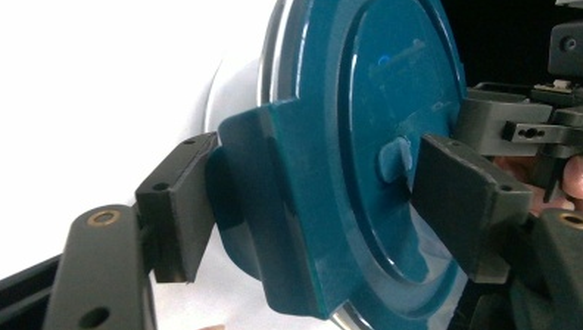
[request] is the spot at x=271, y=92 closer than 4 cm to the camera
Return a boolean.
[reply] False
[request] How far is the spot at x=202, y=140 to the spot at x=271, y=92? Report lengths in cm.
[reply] 3.0
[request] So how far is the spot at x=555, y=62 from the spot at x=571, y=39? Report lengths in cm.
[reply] 1.5
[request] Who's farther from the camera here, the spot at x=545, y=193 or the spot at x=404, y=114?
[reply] spot at x=545, y=193
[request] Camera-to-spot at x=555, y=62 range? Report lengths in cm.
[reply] 20.5
